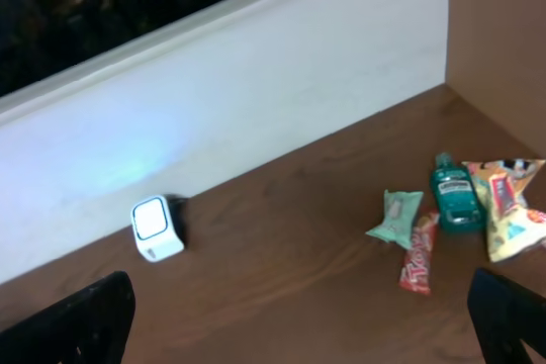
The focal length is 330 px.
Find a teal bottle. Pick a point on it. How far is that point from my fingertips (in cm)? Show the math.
Where the fingertips would meet: pixel (295, 301), depth ≈ 9.5 cm
Teal bottle: pixel (456, 200), depth ≈ 62.0 cm
Forward = object depth - fingertip depth = 62.0 - 9.5 = 52.5 cm
Right of the fingertips ≈ 30.4 cm
Down from the fingertips ≈ 0.3 cm
Distance = sqrt(forward^2 + right^2 + down^2) = sqrt(52.5^2 + 30.4^2 + 0.3^2) = 60.7 cm
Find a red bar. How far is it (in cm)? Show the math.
Position in the image: (419, 265)
Edge pixels: (414, 291), (423, 216)
Apparent span = sqrt((423 - 414)^2 + (291 - 216)^2) = 76 px
Actual span ≈ 14.5 cm
Distance from the camera = focal length * actual span / apparent span = 330 * 14.5 / 76 = 63.0 cm
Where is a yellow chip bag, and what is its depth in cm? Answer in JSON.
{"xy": [507, 206], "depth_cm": 55.2}
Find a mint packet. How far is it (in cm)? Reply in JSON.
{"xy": [394, 218], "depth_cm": 63.2}
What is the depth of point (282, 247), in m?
0.696
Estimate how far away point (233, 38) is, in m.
0.620
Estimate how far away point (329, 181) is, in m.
0.770
